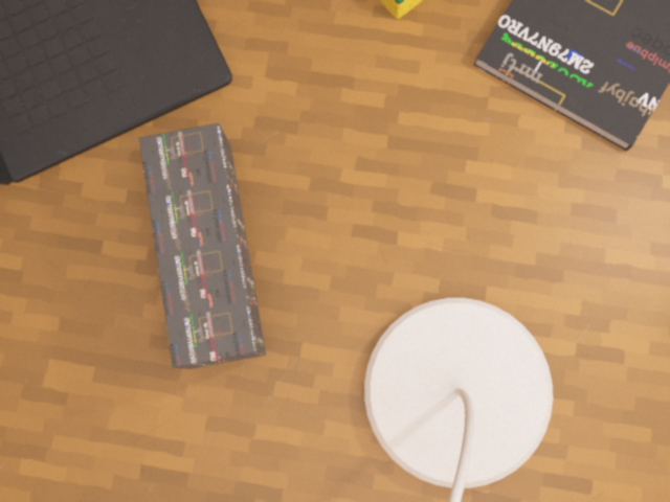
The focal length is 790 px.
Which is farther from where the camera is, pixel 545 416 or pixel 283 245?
pixel 283 245

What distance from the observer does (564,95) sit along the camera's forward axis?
726 millimetres

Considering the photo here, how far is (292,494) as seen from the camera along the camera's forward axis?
0.689 m

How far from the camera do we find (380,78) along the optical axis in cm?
75.1

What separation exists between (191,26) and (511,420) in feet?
1.535

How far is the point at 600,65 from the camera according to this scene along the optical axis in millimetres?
729

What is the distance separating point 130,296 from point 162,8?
277 mm

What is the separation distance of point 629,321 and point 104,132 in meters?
0.511

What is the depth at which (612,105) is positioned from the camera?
0.723 m

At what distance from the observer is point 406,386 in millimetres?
684

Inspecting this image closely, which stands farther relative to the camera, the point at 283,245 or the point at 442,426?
the point at 283,245

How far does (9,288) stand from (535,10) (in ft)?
1.814

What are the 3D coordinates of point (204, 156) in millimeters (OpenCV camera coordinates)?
(-111, -81, 671)

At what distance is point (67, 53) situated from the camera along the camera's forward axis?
751mm

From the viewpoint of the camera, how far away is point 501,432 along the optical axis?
0.676 metres

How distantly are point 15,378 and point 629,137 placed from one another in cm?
59.9

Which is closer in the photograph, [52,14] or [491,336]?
[491,336]

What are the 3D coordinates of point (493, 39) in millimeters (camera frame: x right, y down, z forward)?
(148, -198, 737)

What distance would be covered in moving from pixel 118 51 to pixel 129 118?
68 mm

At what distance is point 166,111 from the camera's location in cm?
74.3

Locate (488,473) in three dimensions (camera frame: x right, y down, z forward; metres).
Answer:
(0.130, 0.189, 0.670)
